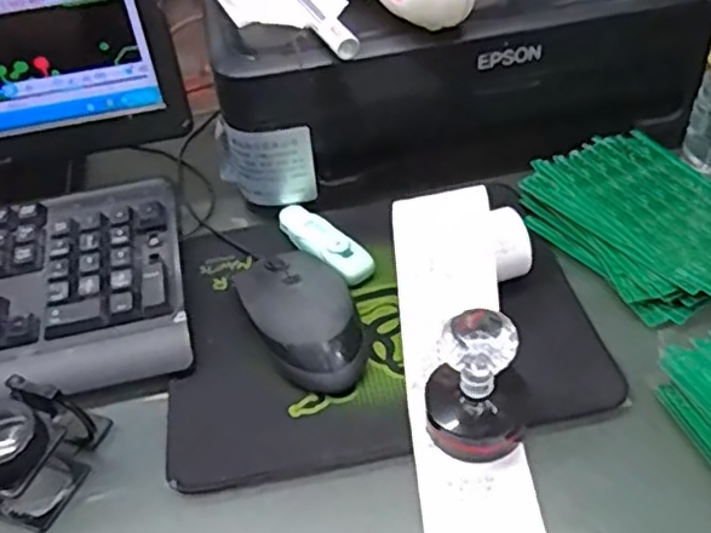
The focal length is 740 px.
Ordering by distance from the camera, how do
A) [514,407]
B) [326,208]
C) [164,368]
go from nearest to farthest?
[514,407] < [164,368] < [326,208]

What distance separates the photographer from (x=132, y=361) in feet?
1.428

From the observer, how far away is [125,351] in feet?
1.433

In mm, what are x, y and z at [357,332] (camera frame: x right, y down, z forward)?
(1, 38, 422)

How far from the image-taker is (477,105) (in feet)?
1.708

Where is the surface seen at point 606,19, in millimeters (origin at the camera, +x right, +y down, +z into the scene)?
(167, -164, 490)

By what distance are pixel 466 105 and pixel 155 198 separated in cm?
22.5

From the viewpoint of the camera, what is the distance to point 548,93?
1.711ft

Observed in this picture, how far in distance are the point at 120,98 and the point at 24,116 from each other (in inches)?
2.44

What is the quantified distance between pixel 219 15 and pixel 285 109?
0.303ft

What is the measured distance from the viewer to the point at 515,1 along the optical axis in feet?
1.660

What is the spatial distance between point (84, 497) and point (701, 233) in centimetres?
38.9

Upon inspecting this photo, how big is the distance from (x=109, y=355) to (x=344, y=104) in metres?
0.219

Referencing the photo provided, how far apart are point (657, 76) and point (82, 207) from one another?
41.2 centimetres

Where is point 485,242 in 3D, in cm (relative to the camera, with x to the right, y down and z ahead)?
(7.6, -1.4, 43.3)

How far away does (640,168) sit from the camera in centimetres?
51.2

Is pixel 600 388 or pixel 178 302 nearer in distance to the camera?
pixel 600 388

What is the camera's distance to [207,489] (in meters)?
0.380

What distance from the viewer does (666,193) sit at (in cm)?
49.0

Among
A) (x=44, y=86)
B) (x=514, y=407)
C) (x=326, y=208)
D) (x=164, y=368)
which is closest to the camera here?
(x=514, y=407)

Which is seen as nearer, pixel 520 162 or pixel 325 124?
pixel 325 124

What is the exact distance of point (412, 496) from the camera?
0.366m

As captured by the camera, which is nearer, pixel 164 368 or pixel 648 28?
pixel 164 368
